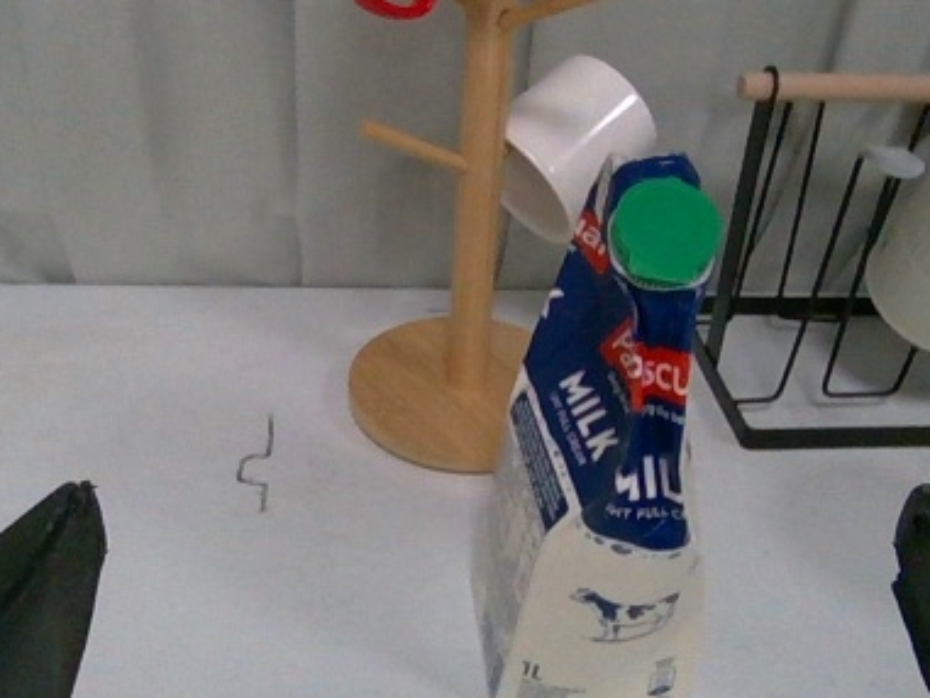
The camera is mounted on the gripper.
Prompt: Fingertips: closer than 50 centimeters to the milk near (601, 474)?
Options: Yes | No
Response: Yes

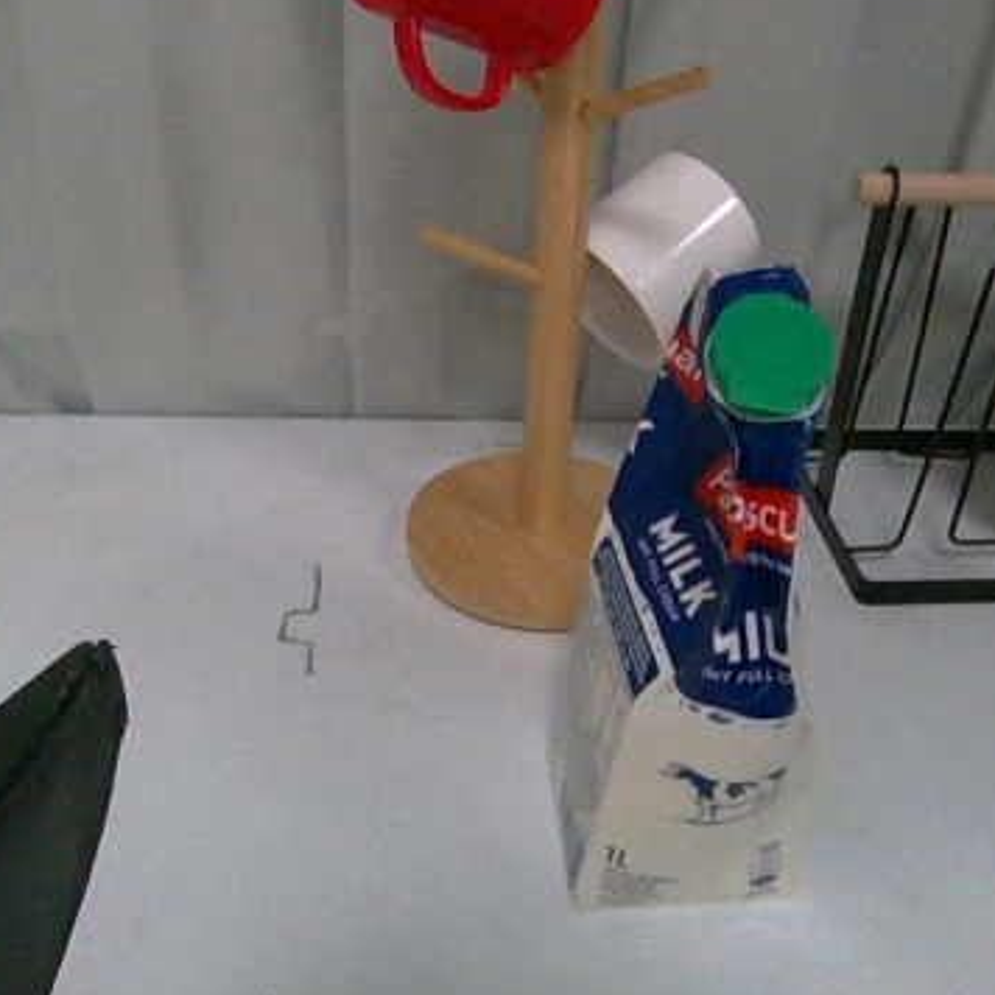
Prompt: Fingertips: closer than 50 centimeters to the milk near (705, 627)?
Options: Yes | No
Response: Yes

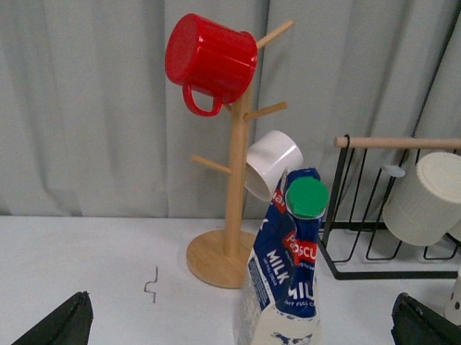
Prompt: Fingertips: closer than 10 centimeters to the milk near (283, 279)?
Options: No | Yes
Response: No

